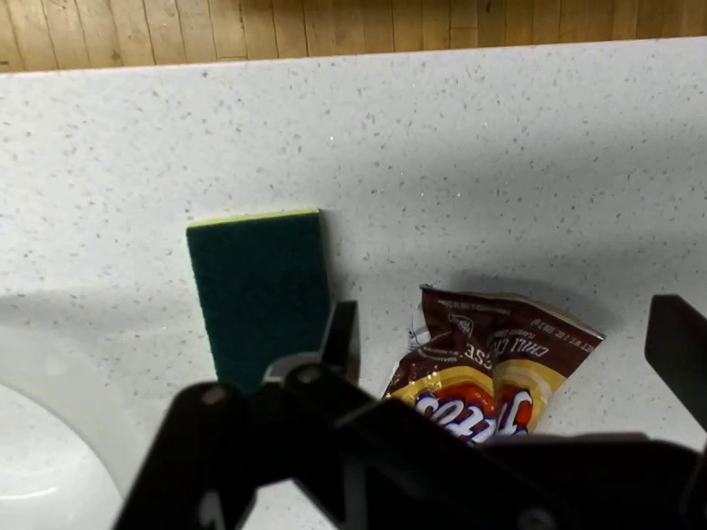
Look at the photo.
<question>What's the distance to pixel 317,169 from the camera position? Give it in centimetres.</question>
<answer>Roughly 29.7 centimetres.</answer>
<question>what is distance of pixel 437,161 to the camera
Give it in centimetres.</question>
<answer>Approximately 29.9 centimetres.</answer>
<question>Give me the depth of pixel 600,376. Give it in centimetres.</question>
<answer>It's roughly 35.7 centimetres from the lens.</answer>
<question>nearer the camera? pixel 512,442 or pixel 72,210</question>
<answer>Pixel 512,442 sits closer.</answer>
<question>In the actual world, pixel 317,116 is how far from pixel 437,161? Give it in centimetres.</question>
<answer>They're about 7.0 centimetres apart.</answer>
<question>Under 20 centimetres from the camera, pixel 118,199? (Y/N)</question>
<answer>N</answer>
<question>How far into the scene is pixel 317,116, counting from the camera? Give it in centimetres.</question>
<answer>The camera is 28.7 centimetres from pixel 317,116.</answer>
